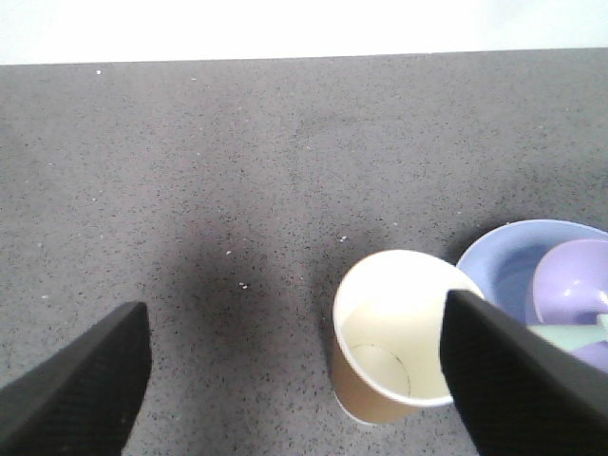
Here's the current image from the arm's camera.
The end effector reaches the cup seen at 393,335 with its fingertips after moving 7.6 cm to the right, 13.8 cm down and 18.0 cm forward.
